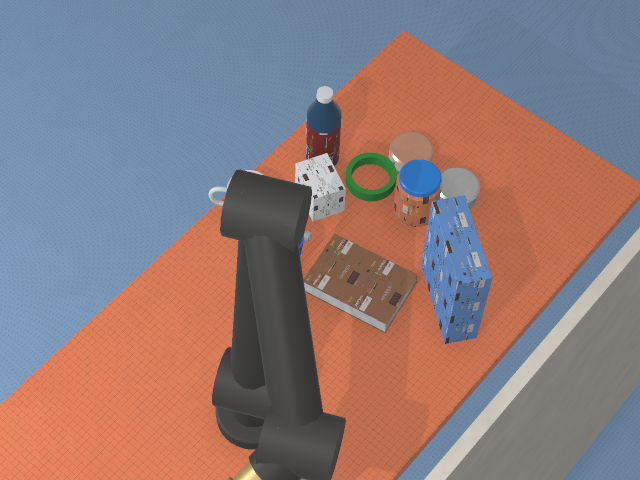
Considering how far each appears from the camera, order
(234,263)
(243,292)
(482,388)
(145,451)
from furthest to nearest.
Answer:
(482,388) > (234,263) > (145,451) > (243,292)

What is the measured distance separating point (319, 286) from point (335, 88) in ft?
4.29

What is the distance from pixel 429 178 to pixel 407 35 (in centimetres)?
45.4

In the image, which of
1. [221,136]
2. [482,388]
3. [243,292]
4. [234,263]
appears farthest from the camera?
[221,136]

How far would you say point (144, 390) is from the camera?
226.1 centimetres

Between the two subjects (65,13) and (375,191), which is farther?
(65,13)

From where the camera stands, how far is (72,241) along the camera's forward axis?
327.1 centimetres

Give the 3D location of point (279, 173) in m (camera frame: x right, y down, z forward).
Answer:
(-0.078, -0.129, 2.509)

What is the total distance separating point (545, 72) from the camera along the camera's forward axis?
359.1 centimetres

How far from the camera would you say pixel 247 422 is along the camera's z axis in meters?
2.18

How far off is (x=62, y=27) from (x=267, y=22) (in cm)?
57.6

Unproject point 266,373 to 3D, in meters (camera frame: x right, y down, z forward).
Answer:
(-0.077, 0.192, 1.865)

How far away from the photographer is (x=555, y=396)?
1979 millimetres

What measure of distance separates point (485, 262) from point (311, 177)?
0.41 meters

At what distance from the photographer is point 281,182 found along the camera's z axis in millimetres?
1845

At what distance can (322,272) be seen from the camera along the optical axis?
235.5cm

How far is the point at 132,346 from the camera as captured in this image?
7.565ft

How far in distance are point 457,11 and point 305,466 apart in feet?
7.02

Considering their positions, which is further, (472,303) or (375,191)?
(375,191)

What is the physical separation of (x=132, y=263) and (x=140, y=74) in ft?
1.98

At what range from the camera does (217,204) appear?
2.44 m

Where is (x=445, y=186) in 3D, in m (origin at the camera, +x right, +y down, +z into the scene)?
(0.238, -0.102, 2.459)

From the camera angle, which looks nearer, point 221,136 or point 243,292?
point 243,292
